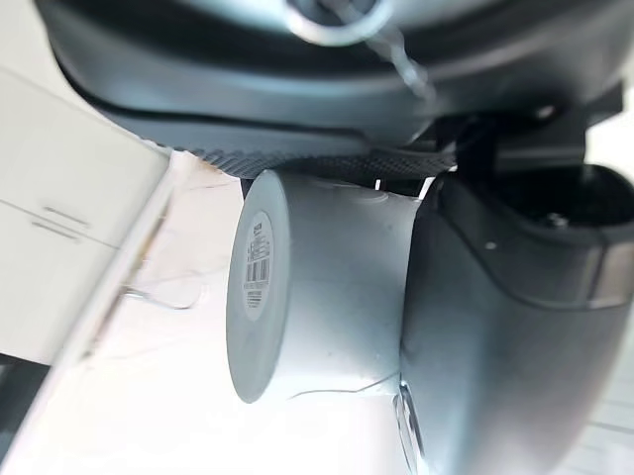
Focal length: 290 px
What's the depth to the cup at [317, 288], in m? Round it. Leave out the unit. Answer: 0.07
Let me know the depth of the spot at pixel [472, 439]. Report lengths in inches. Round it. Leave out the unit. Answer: 2
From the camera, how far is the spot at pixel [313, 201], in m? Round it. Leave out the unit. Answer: 0.07
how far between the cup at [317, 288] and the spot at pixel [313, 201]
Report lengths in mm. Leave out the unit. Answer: 21
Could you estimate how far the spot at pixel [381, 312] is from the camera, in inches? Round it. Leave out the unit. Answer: 3
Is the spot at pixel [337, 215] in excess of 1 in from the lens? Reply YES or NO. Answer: YES
